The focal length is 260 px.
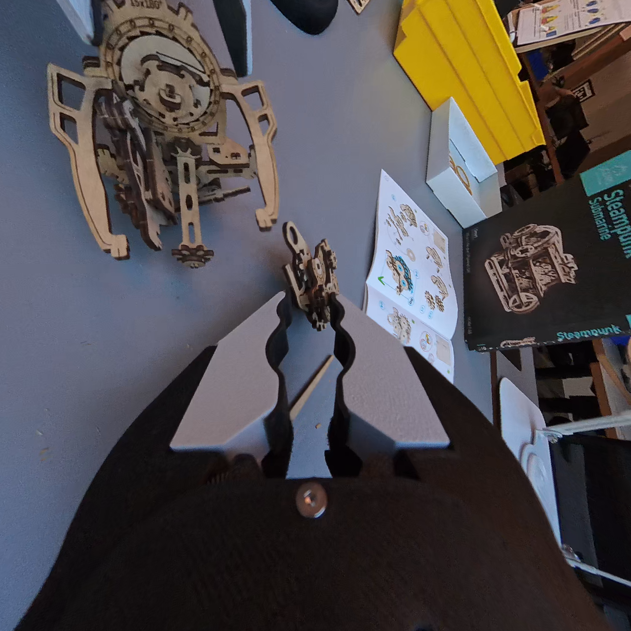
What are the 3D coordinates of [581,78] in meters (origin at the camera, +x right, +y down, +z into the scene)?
(3.215, -2.866, 3.200)

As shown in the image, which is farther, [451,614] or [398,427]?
[398,427]

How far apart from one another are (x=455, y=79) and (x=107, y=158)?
19.84 inches

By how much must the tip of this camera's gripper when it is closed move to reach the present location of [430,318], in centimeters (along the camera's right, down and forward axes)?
(12.2, 1.6, 12.3)

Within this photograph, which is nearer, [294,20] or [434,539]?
[434,539]

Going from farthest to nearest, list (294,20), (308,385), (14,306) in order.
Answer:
(294,20) → (308,385) → (14,306)

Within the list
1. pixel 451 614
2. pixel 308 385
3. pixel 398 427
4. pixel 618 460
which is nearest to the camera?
pixel 451 614

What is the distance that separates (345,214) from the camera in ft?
0.769

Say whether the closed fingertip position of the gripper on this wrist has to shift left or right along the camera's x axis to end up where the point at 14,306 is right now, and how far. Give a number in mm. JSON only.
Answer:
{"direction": "left", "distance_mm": 110}

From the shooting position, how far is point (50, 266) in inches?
4.22

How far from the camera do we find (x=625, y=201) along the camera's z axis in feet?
0.840

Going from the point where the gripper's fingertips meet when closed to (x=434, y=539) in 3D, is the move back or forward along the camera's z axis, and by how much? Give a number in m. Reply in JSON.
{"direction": "back", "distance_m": 0.108}

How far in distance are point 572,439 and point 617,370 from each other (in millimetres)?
783

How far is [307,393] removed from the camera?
164mm

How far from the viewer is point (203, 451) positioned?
0.205ft

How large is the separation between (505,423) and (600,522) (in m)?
1.000

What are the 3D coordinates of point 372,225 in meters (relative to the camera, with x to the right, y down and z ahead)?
(0.056, -0.087, 0.257)

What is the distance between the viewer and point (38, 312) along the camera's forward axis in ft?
0.335

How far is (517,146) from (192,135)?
1.851ft

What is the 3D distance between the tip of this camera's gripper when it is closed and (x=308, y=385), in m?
0.059

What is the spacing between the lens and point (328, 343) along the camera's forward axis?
0.188m

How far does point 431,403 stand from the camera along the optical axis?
73 mm

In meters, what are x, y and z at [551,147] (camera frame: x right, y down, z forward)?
(1.748, -1.240, 1.957)

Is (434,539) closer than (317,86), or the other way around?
(434,539)

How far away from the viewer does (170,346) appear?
0.416 feet

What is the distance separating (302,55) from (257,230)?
20.7 centimetres

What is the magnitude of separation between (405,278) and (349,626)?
0.809 ft
